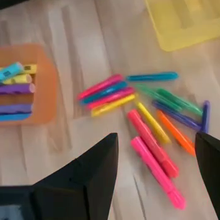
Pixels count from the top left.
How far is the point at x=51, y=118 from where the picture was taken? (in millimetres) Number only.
372
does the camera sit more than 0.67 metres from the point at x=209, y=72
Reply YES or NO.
NO
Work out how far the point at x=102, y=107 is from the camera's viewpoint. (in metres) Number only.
0.346
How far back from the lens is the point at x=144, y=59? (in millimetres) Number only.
353
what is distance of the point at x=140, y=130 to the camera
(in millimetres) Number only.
316
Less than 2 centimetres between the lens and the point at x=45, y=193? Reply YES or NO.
NO
